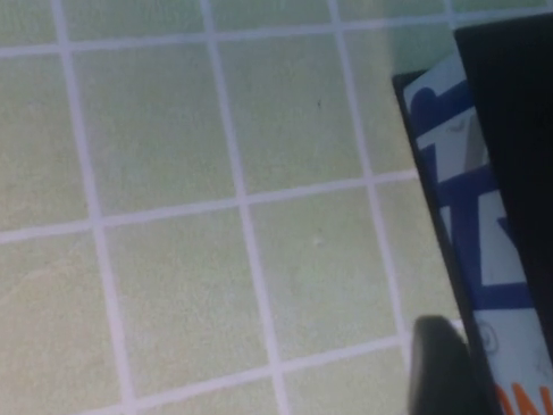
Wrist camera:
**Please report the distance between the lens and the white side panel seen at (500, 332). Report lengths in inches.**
It's about 7.4 in away.

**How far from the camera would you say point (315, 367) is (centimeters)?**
Around 19.0 cm.

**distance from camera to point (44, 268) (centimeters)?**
I'd estimate 17.8 cm.

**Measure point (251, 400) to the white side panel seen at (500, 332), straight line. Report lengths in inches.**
Around 2.8 in.

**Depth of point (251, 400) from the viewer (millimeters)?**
That's 185 mm.

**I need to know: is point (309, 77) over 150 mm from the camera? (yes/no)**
yes

